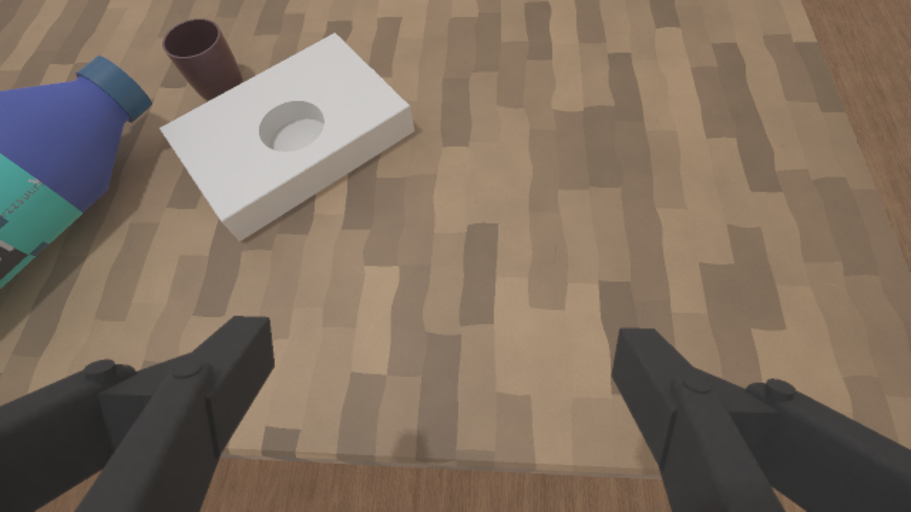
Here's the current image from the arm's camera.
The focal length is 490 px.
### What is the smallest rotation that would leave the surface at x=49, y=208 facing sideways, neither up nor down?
2°

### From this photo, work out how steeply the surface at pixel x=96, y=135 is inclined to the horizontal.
81°

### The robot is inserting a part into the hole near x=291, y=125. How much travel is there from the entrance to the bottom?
13 mm

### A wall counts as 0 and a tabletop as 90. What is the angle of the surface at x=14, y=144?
50°

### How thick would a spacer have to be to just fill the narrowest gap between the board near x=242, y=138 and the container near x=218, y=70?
17 mm

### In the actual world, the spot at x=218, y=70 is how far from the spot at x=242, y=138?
53 mm

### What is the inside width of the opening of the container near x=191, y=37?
28 mm

